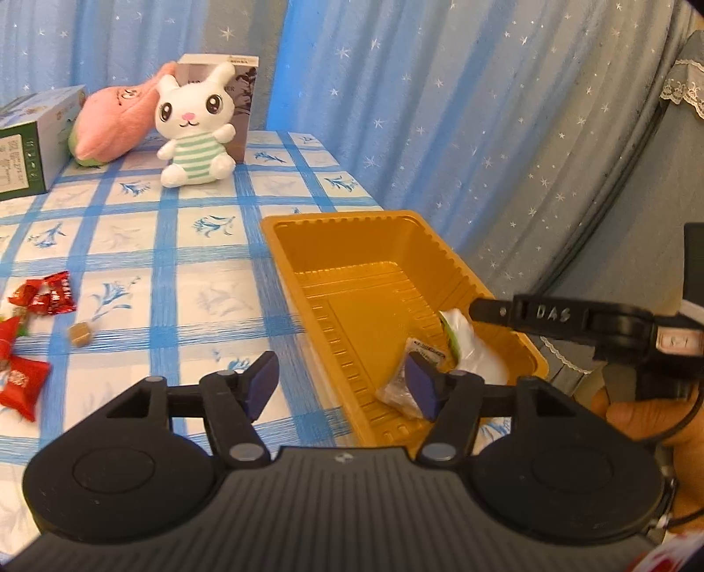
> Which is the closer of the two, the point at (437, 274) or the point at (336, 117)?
point at (437, 274)
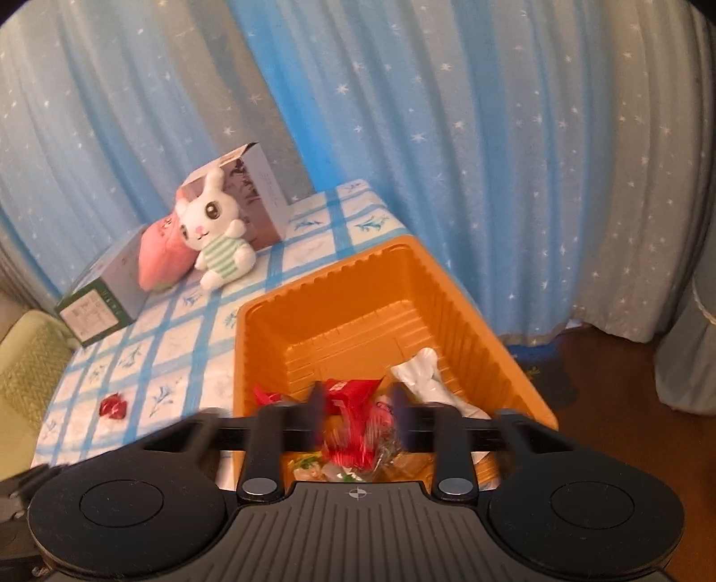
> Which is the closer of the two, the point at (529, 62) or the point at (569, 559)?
point at (569, 559)
